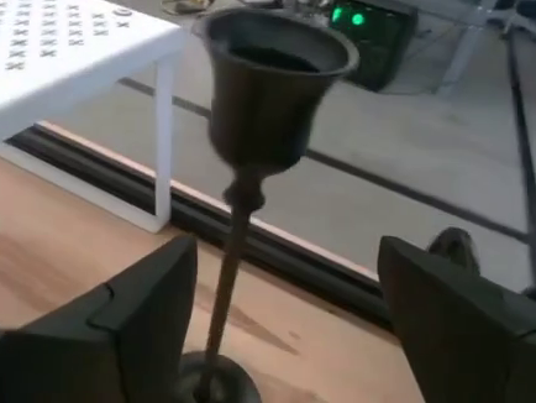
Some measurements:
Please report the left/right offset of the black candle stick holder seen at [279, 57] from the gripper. Left by 4 mm
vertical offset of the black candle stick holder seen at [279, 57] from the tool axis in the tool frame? Up by 50 mm
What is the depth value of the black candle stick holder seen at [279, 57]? 92 mm
